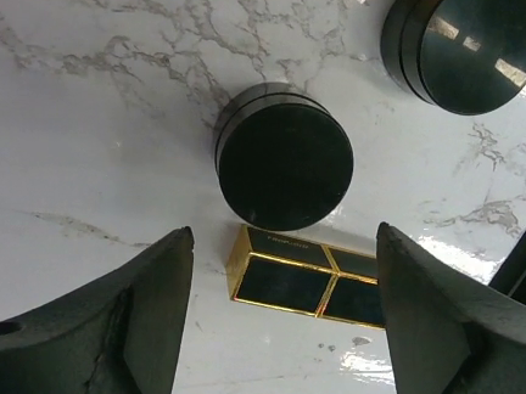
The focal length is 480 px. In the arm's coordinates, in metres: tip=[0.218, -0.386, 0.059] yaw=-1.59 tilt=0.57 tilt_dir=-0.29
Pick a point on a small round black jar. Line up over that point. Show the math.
Small round black jar: pixel (284, 155)
Where the gripper would land: (277, 220)
Offset right in the picture: about 0.003 m
Offset up in the picture: about 0.023 m
Picture right, in the arm's axes = (cos(yaw), sin(yaw)) = (cos(-1.59), sin(-1.59)) = (-0.019, -1.000)
Picture up, in the arm's axes = (-sin(yaw), cos(yaw)) = (1.000, -0.019)
Move = offset right * picture right + offset up * picture up = 0.003 * (-0.019, -1.000) + 0.023 * (1.000, -0.019) = (0.023, -0.003) m
Target = tip + move = (0.218, -0.386) + (0.023, -0.003) = (0.241, -0.389) m
Length of the move = sqrt(0.023^2 + (-0.003)^2) = 0.023 m
Lined up before moving (within 0.02 m)? 0.023 >= 0.02, so no
